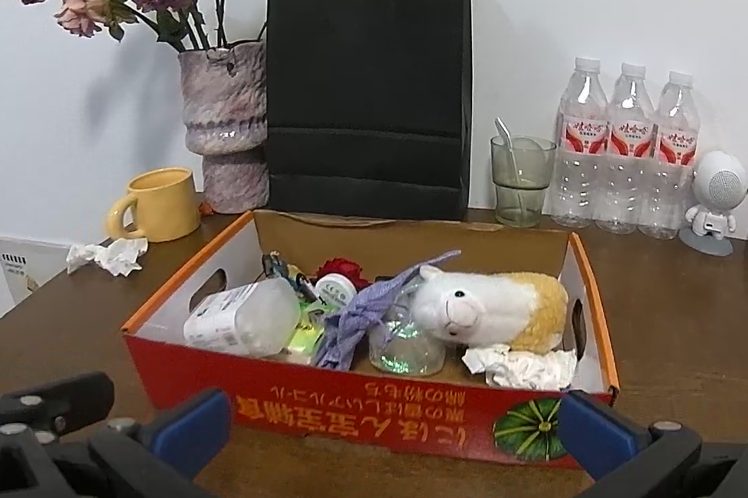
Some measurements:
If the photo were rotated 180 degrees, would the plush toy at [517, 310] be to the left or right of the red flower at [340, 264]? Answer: left
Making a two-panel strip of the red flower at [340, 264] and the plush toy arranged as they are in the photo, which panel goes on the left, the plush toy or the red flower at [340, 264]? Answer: the red flower
